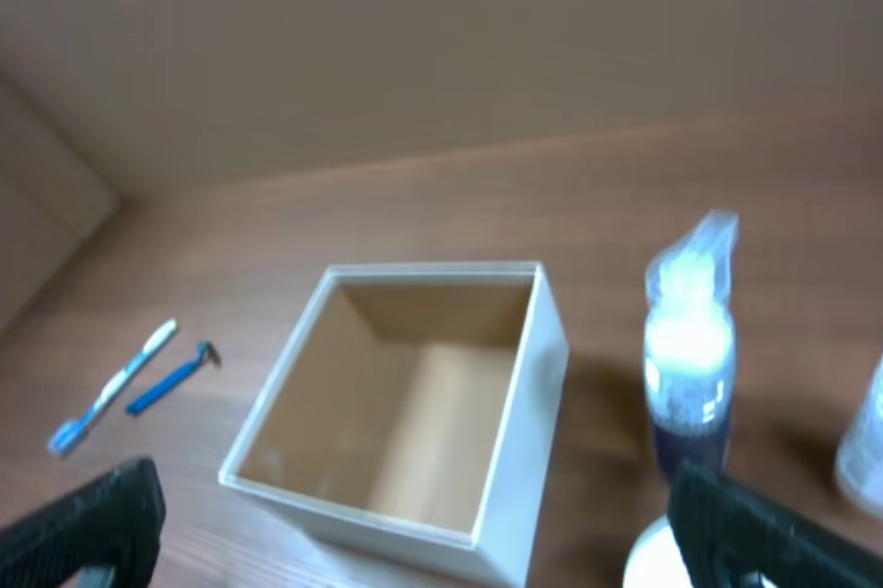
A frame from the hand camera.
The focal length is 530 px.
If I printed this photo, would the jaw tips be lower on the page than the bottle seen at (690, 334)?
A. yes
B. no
A. yes
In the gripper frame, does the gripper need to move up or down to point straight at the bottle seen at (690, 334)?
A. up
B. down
B. down
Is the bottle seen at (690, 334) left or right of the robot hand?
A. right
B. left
A. right
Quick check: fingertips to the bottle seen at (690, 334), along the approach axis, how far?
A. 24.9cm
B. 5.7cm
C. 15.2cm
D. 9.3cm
C. 15.2cm
